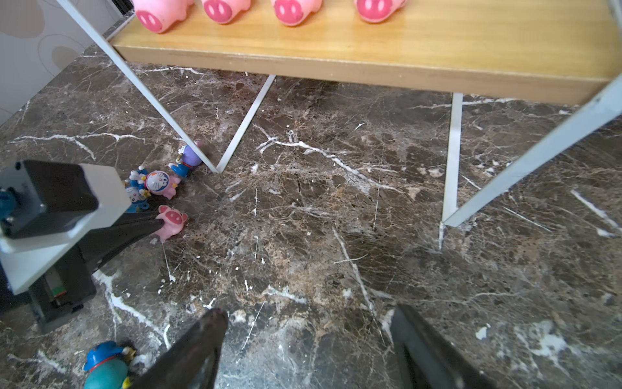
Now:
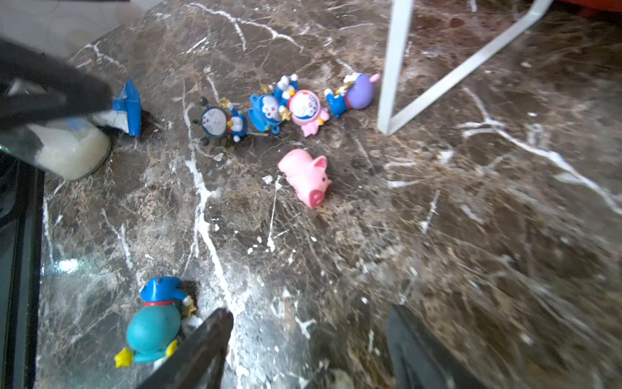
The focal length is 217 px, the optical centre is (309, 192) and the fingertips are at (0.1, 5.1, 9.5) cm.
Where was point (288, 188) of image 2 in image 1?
[171, 238]
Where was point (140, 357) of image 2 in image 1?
out of view
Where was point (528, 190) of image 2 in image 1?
[294, 165]
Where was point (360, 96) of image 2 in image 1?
[193, 158]
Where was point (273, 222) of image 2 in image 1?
[168, 264]
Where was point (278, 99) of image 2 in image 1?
[135, 186]
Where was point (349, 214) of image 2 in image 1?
[214, 229]
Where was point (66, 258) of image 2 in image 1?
out of view
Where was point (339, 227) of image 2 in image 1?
[211, 240]
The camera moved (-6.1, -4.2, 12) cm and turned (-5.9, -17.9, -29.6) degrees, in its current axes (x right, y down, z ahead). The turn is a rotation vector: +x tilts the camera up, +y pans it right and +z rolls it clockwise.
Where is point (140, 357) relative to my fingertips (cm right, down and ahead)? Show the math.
In image 1: out of view, so can't triangulate
Estimated depth: about 13.8 cm
Right of the camera: about -10.8 cm
Down from the camera: about 9.8 cm
Offset = (right, down, depth) - fingertips = (-10.8, 9.8, 13.8) - (0.1, 5.1, 9.5) = (-10.9, 4.7, 4.3) cm
Is that point where the fingertips would close? no
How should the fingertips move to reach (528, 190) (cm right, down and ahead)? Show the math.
In image 1: (294, 165)
Lens distortion: small
With the camera's turn undone = (294, 165) rotated by (5.9, 17.9, 29.6) degrees = (383, 155)
Parallax in x = 383 - 528 = -145 px
Pixels from centre = 383 - 309 = 74 px
Depth = (focal length * move right - pixels from centre * move ahead) / parallax = (217 * (-6.1) - 74 * 12) / (-145) = (-1323.7 - 888) / (-145) = -2211.7 / (-145) = 15.3 cm
Right of the camera = (x - centre x) * depth / focal length = (528 - 309) * 15.3 / 217 = 15.4 cm
Down from the camera = (y - centre y) * depth / focal length = (190 - 192) * 15.3 / 217 = -0.1 cm
Offset = (right, down, depth) - fingertips = (15.4, -0.1, 15.3) - (0.1, 5.1, 9.5) = (15.3, -5.2, 5.8) cm
Is that point where the fingertips would close? no
